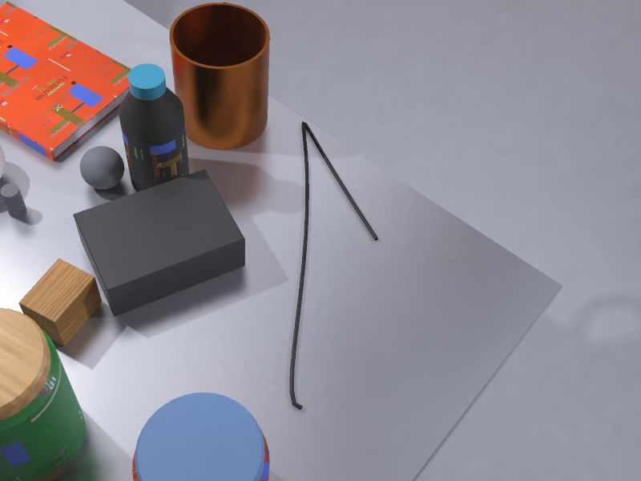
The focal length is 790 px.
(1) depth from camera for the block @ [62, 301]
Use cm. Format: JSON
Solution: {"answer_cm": 62.2}
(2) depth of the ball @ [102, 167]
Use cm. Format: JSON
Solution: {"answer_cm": 71.0}
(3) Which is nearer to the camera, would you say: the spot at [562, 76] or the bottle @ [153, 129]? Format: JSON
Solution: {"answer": "bottle @ [153, 129]"}
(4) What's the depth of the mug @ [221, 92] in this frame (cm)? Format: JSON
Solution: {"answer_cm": 71.6}
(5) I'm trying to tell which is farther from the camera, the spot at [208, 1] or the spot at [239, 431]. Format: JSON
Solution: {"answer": "spot at [208, 1]"}
